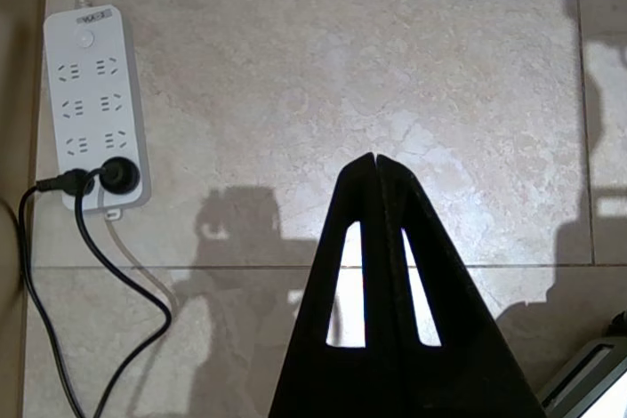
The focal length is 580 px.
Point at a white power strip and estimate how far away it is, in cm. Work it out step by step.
Pixel: (94, 88)
Opposite edges: (84, 9), (109, 211)
Span in pixels = sqrt((109 - 84)^2 + (211 - 9)^2) = 204 px
Real span ≈ 22.8 cm
Distance = focal length * real span / span in pixels = 580 * 22.8 / 204 = 64.8 cm
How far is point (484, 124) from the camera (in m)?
0.671
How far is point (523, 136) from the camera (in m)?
0.671
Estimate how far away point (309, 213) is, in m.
0.657
